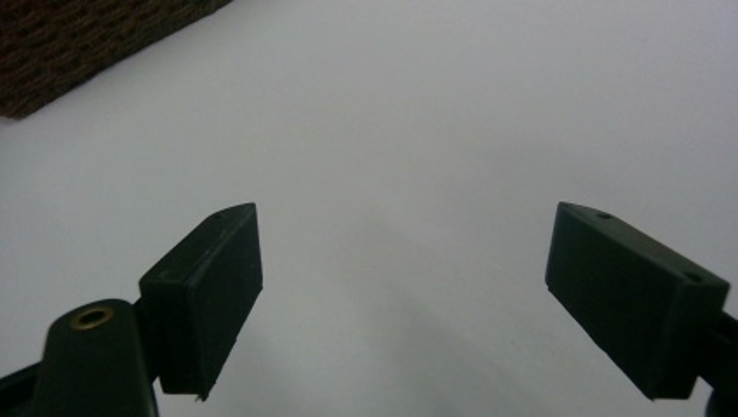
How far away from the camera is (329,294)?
0.187 meters

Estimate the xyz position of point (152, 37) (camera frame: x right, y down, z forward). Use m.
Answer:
(-0.190, -0.152, 0.330)

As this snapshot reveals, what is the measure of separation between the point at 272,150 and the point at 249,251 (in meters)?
0.160

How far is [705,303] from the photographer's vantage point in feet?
0.210

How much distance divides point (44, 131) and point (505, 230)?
0.344m

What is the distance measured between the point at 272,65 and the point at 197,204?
0.422ft

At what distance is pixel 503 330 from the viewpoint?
0.165 m

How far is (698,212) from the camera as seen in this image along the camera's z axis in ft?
0.585

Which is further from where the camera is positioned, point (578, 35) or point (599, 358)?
point (578, 35)

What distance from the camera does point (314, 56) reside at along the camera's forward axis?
0.289 meters

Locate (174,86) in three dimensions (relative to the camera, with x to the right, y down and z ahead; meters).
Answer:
(-0.152, -0.098, 0.297)

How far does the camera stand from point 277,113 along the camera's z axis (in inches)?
10.30

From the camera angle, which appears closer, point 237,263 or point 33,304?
point 237,263

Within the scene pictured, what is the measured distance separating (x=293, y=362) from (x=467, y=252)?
0.097 meters

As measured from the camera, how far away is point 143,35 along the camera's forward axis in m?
0.326

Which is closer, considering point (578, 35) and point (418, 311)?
point (418, 311)

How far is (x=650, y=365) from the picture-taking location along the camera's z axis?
0.070 m
